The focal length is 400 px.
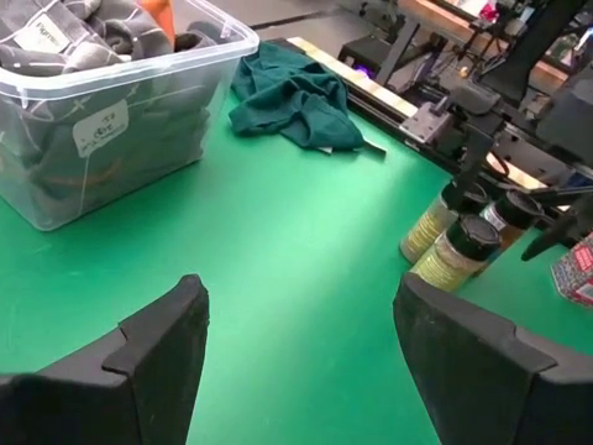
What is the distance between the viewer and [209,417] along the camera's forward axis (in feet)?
0.902

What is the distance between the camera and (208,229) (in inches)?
15.84

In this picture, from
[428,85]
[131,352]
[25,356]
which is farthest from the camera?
[428,85]

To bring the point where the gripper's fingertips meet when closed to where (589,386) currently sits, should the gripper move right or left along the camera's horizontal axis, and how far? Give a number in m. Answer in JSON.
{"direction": "right", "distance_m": 0.035}

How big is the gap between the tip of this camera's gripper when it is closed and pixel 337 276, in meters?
0.317

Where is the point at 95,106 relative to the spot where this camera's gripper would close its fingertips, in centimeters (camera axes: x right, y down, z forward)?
(-14.7, -10.4, 16.9)

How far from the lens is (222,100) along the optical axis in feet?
1.399

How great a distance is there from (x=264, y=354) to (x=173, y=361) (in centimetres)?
26.7

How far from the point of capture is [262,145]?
0.548 meters

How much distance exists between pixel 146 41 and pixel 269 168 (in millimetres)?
226

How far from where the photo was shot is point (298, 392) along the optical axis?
314 millimetres

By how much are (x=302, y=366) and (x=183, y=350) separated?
0.271 m

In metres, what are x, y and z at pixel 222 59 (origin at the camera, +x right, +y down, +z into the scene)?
(-0.066, -0.144, 0.350)

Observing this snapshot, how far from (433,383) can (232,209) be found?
0.365 meters

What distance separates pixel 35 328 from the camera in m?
0.270

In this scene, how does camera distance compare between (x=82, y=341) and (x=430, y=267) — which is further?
(x=430, y=267)

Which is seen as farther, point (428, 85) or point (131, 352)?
point (428, 85)

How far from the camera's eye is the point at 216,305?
13.44 inches

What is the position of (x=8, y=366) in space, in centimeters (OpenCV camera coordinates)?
(-19.2, 9.6, 24.7)

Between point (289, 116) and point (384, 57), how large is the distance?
1997 mm

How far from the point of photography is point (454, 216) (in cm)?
43.3

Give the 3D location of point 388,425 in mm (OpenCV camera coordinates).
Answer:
(73, 163, 323)

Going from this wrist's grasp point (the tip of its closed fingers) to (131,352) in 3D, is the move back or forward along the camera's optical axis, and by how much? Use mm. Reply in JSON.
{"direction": "back", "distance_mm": 48}

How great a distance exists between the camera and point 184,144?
0.422 m

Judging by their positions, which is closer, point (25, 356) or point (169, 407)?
point (169, 407)

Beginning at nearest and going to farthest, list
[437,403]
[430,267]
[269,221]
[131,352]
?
[131,352], [437,403], [430,267], [269,221]

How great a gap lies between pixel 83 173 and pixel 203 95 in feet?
0.454
